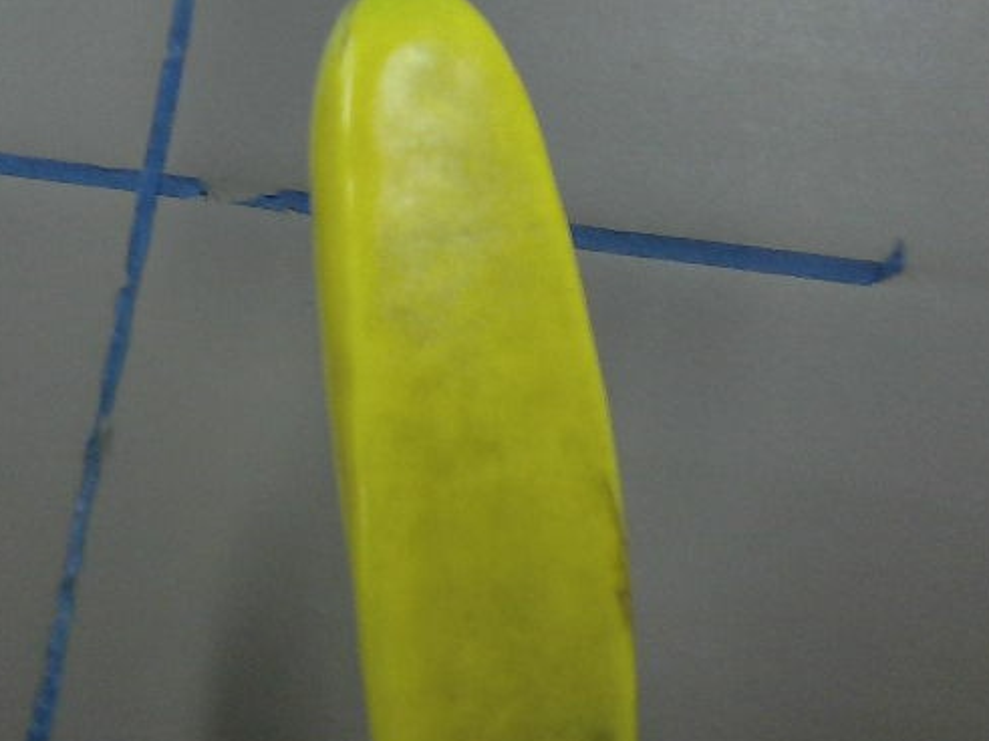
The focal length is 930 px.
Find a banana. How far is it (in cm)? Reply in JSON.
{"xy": [478, 476], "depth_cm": 12.3}
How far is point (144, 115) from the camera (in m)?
0.421
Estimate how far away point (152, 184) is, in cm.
41.5
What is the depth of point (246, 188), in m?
0.408
